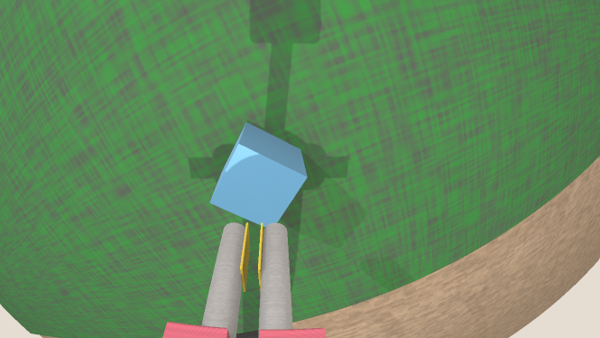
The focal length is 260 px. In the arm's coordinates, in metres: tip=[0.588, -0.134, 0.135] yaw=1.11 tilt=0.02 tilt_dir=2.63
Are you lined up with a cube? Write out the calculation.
Cube: at (260, 177)
Spot straight below the gripper: (258, 199)
Error right in the picture: about 0.002 m
Error up in the picture: about 0.018 m
Picture right, in the arm's axes = (cos(yaw), sin(yaw)) = (cos(1.11), sin(1.11)) = (0.445, 0.896)
Picture up, in the arm's axes = (-sin(yaw), cos(yaw)) = (-0.896, 0.445)
Move = error right * picture right + error up * picture up = 0.002 * (0.445, 0.896) + 0.018 * (-0.896, 0.445) = (-0.015, 0.010) m
New position = tip + move = (0.588, -0.134) + (-0.015, 0.010) = (0.573, -0.124) m
Length of the move = sqrt((-0.015)^2 + 0.010^2) = 0.018 m
Lined up (within 0.02 m)? 0.018 < 0.02, so yes
